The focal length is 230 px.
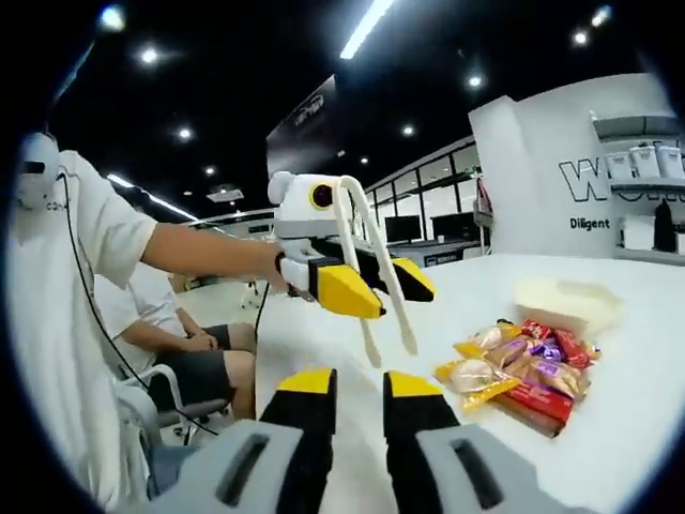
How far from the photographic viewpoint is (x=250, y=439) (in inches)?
1.95

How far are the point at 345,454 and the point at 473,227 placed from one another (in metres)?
2.99

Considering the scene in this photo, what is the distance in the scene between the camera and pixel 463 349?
0.22m

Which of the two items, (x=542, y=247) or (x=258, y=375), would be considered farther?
(x=542, y=247)

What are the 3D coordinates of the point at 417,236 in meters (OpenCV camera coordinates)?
(0.845, -0.443, 2.986)

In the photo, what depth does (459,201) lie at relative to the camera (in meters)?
3.40

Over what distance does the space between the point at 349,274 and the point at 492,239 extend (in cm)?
278.8

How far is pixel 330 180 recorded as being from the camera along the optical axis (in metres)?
0.20

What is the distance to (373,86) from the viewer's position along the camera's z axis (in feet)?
6.86

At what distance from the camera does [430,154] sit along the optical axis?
146.75 inches

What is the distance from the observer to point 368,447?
0.12m

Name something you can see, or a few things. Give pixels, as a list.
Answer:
- seated person (198, 348)

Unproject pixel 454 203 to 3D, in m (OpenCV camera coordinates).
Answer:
(1.693, -1.113, 3.522)

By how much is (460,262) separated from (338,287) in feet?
2.93

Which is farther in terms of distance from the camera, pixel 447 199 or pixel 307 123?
pixel 447 199

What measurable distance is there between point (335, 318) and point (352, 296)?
28.4cm

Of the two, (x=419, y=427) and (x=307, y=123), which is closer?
(x=419, y=427)

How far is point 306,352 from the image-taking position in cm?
27.3
